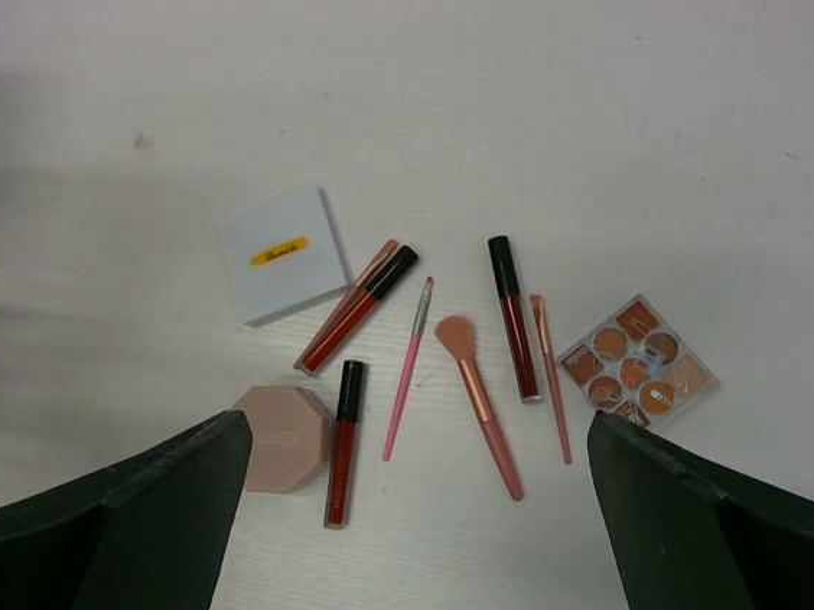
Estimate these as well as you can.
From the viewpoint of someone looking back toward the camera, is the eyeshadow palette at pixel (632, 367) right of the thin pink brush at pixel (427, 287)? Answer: No.
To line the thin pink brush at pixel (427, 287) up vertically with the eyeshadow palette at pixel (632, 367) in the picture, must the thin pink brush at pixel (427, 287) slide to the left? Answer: No.
